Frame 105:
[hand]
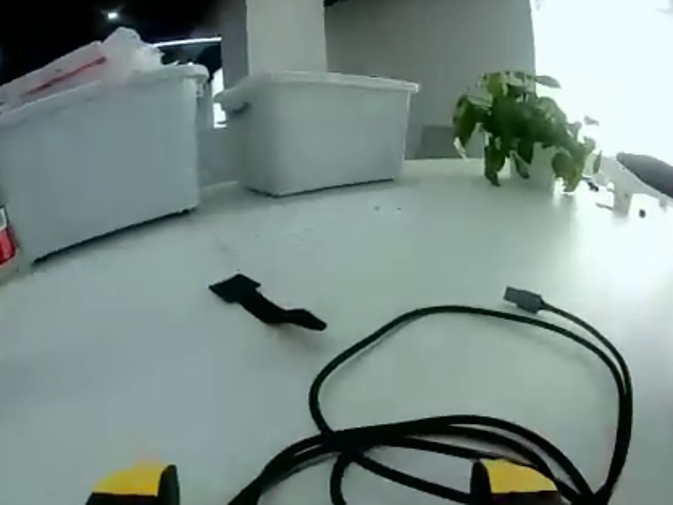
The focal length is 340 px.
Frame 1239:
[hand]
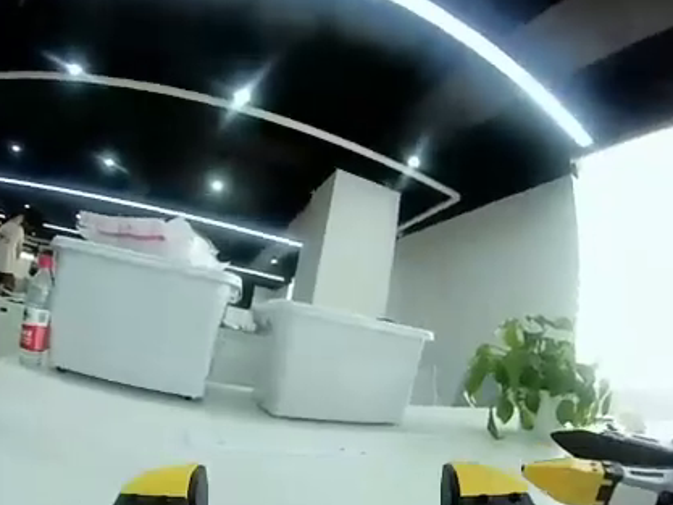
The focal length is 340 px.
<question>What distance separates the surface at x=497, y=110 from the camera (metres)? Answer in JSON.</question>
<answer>{"result_m": 2.48}</answer>
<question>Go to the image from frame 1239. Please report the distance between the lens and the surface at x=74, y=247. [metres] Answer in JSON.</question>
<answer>{"result_m": 0.54}</answer>
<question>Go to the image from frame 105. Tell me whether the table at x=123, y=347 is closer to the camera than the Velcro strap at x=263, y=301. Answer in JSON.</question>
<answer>{"result": true}</answer>
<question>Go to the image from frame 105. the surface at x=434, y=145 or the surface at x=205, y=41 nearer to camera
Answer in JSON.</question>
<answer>{"result": "surface at x=434, y=145"}</answer>
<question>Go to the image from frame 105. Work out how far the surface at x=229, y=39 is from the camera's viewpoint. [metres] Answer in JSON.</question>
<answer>{"result_m": 2.62}</answer>
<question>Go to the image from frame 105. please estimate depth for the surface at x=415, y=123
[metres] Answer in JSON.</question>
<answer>{"result_m": 3.12}</answer>
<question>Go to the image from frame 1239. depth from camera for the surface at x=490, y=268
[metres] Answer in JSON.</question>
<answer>{"result_m": 3.12}</answer>
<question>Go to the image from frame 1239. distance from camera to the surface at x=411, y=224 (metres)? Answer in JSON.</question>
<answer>{"result_m": 4.63}</answer>
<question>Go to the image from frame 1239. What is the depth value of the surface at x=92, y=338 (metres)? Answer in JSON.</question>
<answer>{"result_m": 0.54}</answer>
